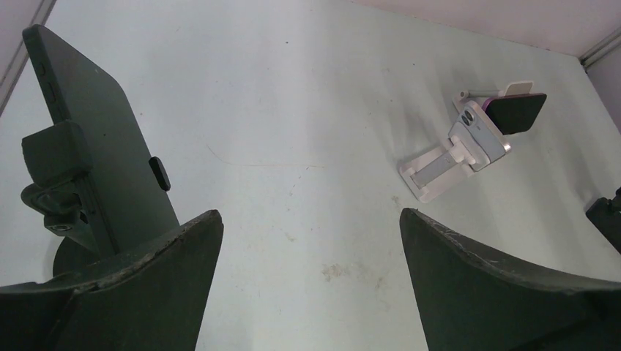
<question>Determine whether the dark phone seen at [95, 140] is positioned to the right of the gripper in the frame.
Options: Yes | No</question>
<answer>No</answer>
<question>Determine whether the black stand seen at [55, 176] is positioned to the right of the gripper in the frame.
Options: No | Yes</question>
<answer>No</answer>
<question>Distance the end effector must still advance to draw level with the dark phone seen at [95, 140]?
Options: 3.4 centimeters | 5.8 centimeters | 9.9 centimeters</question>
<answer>3.4 centimeters</answer>
